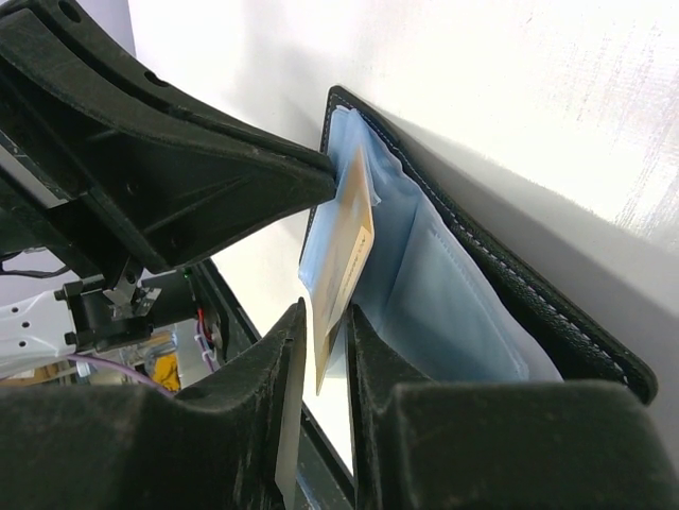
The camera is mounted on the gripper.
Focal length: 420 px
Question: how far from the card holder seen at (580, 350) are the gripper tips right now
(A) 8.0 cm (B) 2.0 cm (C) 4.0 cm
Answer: A

